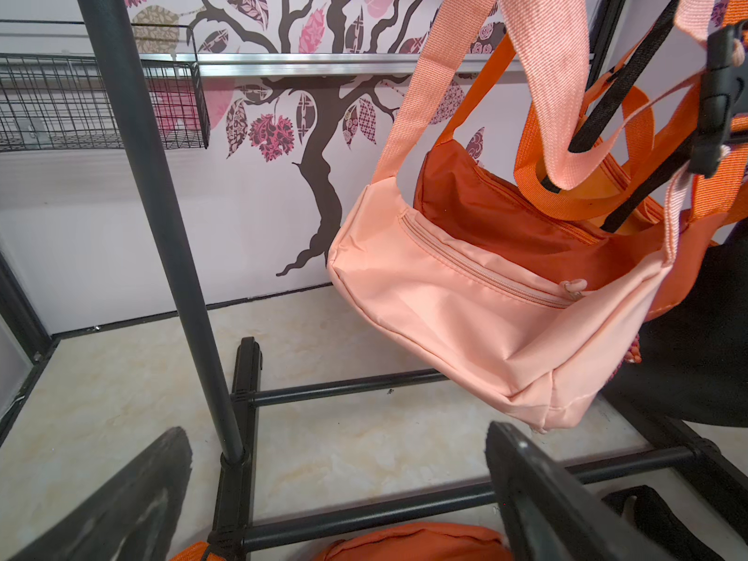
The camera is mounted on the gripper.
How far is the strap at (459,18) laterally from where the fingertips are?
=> 3.8 inches to the right
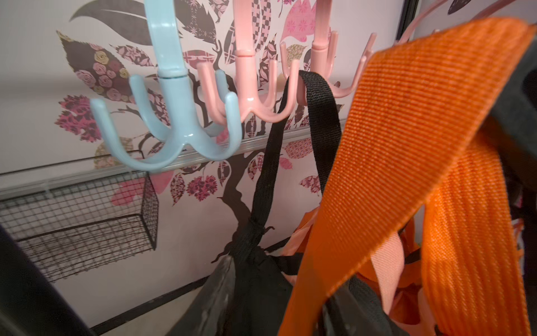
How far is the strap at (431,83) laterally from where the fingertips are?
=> 1.8 inches to the right
